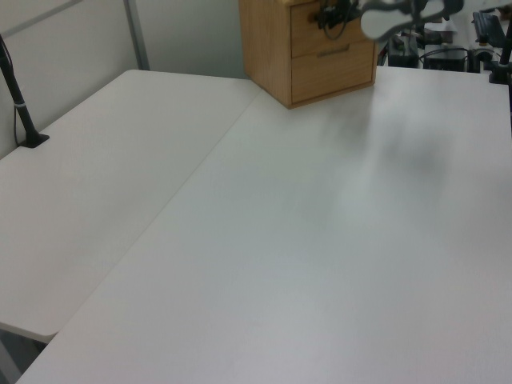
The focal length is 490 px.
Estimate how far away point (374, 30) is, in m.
1.14
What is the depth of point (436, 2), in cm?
101.5
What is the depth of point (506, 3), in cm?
98.6
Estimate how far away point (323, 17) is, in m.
1.34
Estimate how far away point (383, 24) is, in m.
1.12
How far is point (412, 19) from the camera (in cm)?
107.0
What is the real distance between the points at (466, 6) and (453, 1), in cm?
3.1
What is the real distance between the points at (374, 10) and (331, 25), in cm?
33.1
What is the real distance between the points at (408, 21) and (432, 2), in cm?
6.9
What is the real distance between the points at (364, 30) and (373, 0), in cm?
6.7
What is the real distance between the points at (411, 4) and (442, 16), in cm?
7.2
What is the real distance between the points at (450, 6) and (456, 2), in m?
0.01
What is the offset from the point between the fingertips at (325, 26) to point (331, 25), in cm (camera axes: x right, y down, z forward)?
1.8, -0.3, -0.4
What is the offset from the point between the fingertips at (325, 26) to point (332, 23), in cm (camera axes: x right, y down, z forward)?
2.0, -0.7, -0.8
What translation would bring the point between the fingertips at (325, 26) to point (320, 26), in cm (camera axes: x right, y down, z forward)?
-1.7, 0.8, -2.3
